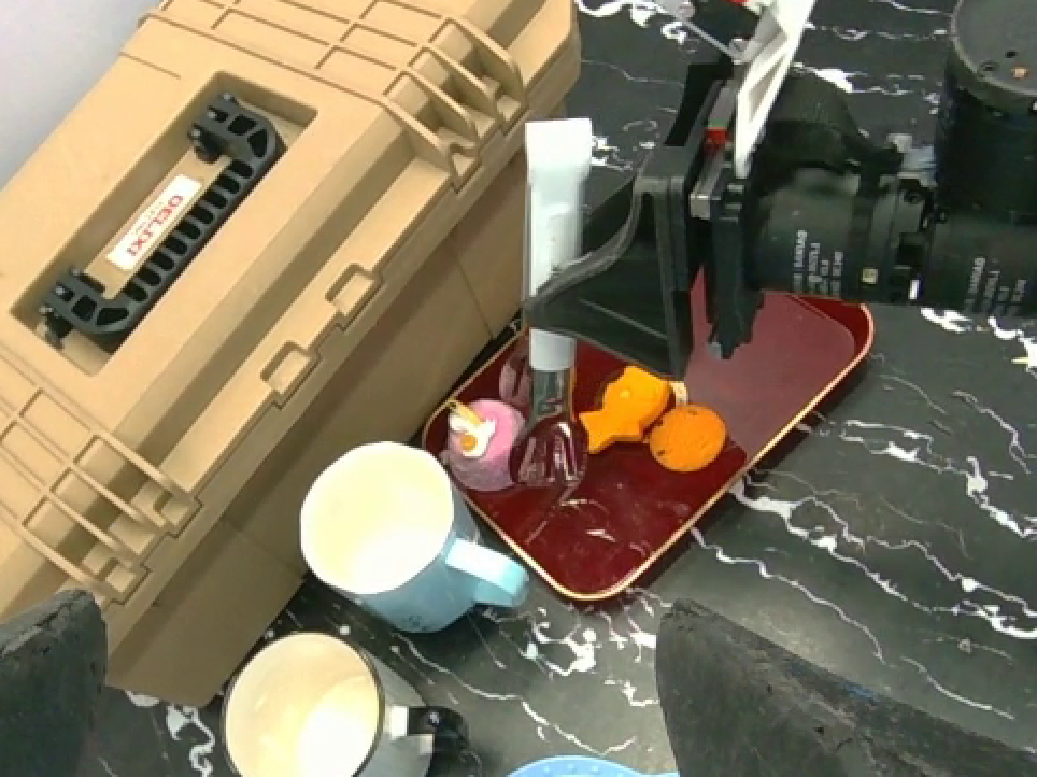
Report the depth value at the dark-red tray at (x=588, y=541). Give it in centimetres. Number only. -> 54.2
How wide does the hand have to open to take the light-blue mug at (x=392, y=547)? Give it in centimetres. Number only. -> 7.4
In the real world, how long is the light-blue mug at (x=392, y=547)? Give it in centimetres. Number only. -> 10.7
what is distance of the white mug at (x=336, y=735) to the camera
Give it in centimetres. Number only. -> 45.5
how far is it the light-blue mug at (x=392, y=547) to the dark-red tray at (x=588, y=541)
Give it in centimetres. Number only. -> 13.8
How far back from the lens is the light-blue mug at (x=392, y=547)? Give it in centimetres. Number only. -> 46.5
